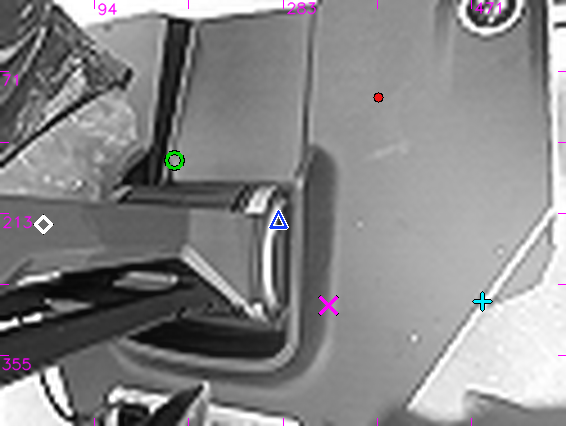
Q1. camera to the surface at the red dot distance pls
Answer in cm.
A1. 40.7 cm

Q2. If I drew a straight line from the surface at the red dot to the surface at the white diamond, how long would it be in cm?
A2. 33.3 cm

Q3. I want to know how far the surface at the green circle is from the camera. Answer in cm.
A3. 50.5 cm

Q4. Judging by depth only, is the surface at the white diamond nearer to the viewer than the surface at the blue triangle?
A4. yep

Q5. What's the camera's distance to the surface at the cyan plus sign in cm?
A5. 35.5 cm

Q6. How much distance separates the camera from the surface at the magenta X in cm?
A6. 38.2 cm

